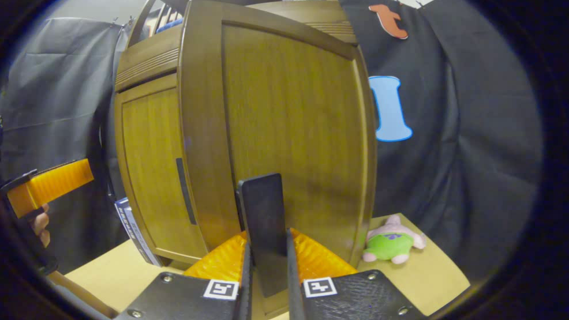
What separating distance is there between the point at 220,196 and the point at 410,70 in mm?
910

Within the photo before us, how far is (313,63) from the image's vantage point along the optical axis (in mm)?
187

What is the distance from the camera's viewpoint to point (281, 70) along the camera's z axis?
162 mm

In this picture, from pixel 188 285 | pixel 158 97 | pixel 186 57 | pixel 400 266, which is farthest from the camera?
pixel 400 266

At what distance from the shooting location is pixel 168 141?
30.8 cm

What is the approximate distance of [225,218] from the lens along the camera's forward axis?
0.470ft

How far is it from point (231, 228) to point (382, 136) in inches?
27.01

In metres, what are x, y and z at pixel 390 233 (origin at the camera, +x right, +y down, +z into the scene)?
(0.313, 0.242, 0.437)

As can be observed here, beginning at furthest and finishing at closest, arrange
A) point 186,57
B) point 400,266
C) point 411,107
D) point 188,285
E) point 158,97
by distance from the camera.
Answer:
point 411,107 → point 400,266 → point 158,97 → point 186,57 → point 188,285

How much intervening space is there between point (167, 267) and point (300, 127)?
2.126ft

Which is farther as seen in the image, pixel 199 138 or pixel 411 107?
pixel 411 107

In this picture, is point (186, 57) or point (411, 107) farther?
point (411, 107)

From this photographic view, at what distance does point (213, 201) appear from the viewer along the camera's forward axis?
5.43 inches

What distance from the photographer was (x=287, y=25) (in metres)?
0.154

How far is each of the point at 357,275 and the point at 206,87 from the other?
167mm

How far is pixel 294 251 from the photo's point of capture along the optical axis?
107 millimetres

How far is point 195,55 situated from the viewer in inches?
4.37

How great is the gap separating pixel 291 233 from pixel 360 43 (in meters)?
0.836

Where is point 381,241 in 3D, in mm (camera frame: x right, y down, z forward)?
(281, 263, 430)

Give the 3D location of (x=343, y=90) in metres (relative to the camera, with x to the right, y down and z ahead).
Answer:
(0.084, -0.108, 0.230)

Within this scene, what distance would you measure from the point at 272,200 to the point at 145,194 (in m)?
0.384

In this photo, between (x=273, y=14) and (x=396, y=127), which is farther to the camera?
(x=396, y=127)

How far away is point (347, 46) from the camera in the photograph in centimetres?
23.1
